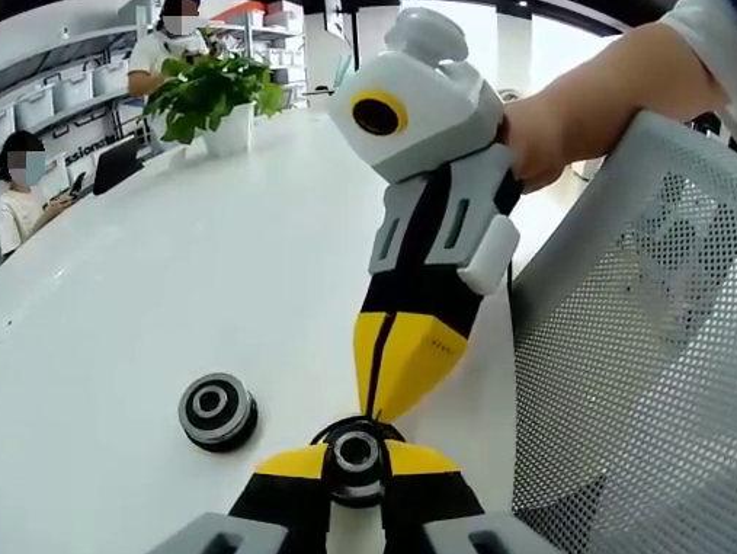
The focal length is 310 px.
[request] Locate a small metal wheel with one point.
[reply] (356, 452)
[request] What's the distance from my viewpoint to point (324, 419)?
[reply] 5.8 in
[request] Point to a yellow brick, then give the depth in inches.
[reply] Not in the image
